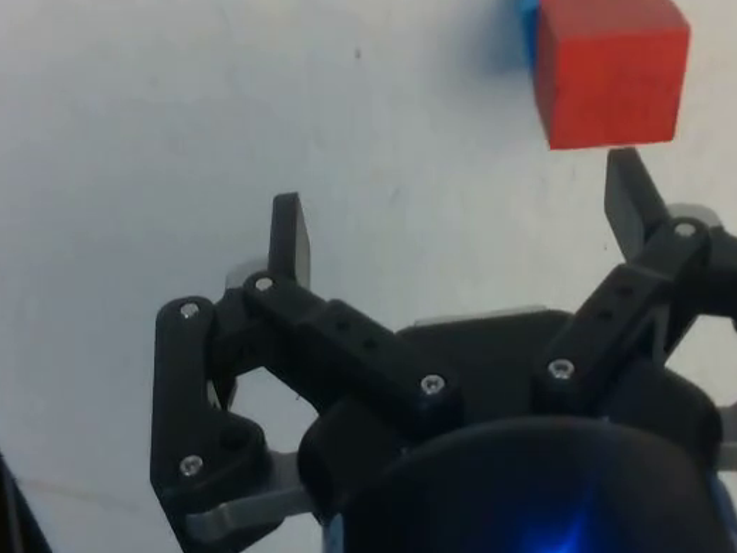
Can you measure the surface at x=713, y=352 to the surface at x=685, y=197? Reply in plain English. Somewhere around 12.5 centimeters.
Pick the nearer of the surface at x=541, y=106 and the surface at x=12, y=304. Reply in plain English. The surface at x=541, y=106.
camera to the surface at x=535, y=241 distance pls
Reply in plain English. Looks like 50.5 centimeters.
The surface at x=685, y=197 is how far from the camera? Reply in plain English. 48.7 centimeters.
